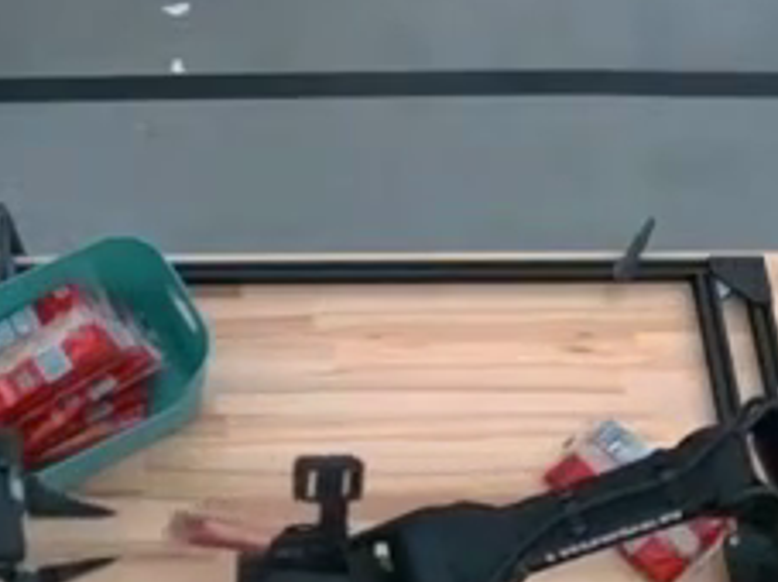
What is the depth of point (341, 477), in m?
0.836
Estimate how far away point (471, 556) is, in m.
0.690
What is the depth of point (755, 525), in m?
0.681
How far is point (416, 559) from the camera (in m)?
0.699
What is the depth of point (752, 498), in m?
0.649
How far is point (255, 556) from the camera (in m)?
0.801
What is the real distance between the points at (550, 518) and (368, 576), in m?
0.125
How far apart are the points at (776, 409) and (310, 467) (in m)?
0.326
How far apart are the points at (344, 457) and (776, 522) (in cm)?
31.0
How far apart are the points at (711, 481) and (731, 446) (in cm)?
2.6
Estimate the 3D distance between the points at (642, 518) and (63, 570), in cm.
45.4
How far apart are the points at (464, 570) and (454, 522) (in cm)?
3.2
